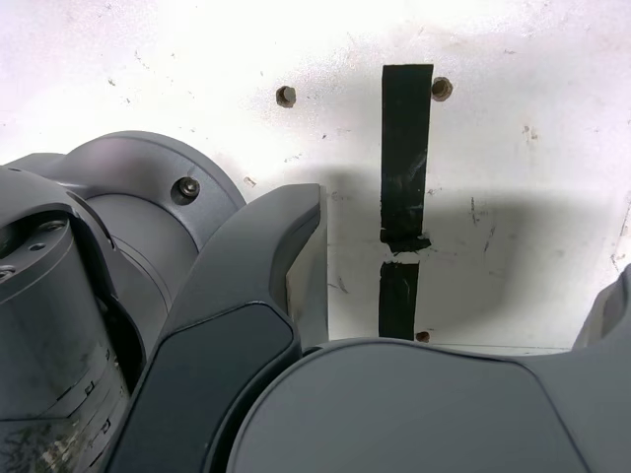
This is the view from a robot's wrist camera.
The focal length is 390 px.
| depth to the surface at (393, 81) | 15.3 centimetres |
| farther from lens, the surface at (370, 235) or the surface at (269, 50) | the surface at (370, 235) |
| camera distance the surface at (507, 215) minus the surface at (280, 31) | 2.6 centimetres |
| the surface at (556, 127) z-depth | 15.6 centimetres |
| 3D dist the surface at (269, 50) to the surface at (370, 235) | 9.3 centimetres |
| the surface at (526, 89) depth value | 15.0 centimetres |
